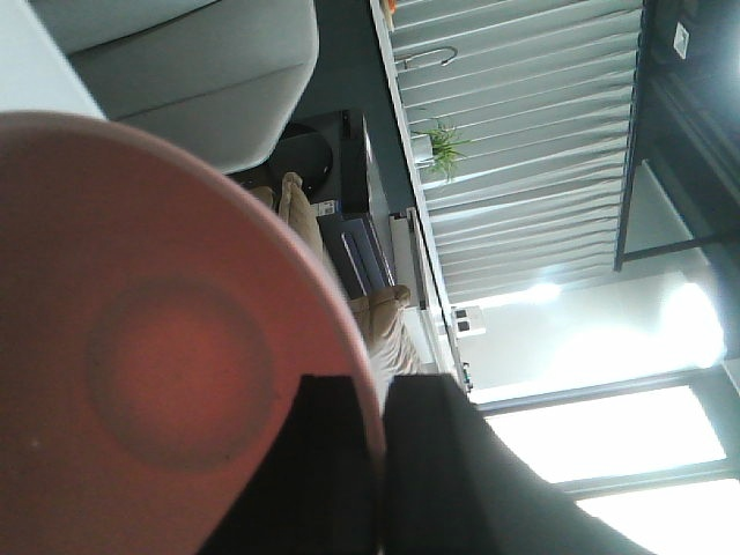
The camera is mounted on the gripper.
Measured from the camera, pixel column 306, row 50 is 1.062m away.
Seen from the camera, pixel column 130, row 162 lies at a depth of 0.120m.
The depth of pixel column 282, row 330 is 0.146m.
Pixel column 65, row 21 appears at a camera distance of 0.900m.
